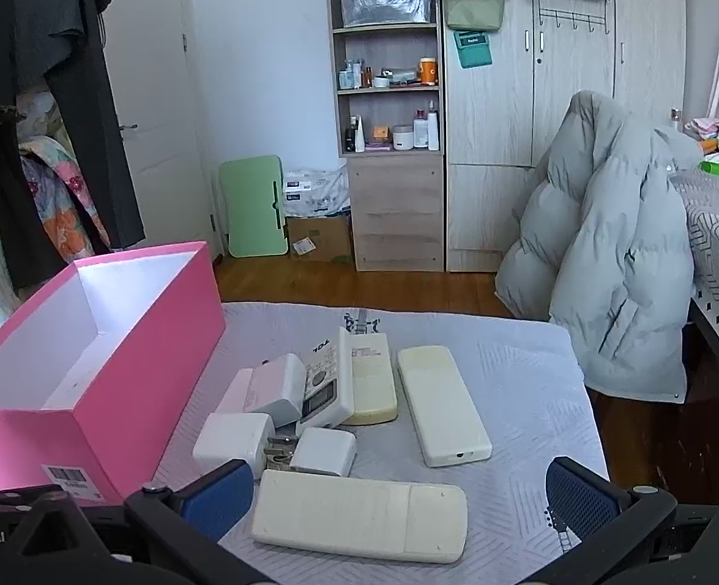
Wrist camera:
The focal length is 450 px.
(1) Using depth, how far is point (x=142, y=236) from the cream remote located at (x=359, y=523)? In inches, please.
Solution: Roughly 41.6 in
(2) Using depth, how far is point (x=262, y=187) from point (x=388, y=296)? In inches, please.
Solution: Roughly 40.5 in
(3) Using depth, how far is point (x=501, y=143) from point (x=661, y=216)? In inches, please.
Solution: Roughly 51.7 in
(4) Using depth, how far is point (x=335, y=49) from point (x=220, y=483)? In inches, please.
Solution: Roughly 85.4 in
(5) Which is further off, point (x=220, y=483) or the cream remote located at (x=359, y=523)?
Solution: The cream remote located at (x=359, y=523)
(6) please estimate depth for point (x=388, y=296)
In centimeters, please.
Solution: Roughly 213.7 cm
